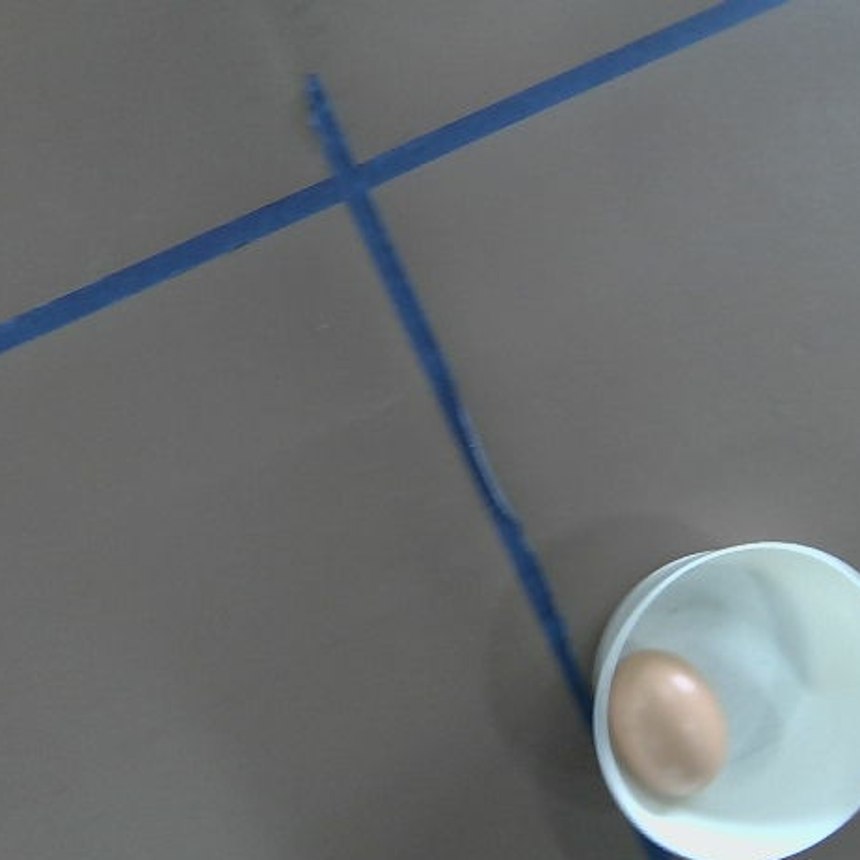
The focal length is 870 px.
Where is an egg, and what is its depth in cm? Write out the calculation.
Location: (667, 717)
Edge pixels: (668, 654), (668, 797)
Size in pixels = 797 - 654 = 143 px
Real size ~ 5.3 cm
Depth = focal length * real size / size in pixels = 870 * 5.3 / 143 = 32.2 cm
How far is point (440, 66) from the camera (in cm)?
32.0
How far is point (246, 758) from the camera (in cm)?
32.5
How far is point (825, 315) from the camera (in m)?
0.354
